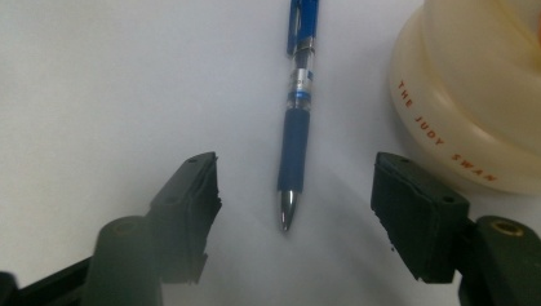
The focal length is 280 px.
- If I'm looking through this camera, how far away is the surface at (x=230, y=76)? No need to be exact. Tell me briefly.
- The surface at (x=230, y=76) sits about 15 cm away.
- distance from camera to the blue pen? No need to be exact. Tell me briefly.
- The camera is 13 cm from the blue pen.
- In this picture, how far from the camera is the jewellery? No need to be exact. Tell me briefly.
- I can't find the jewellery in this picture.
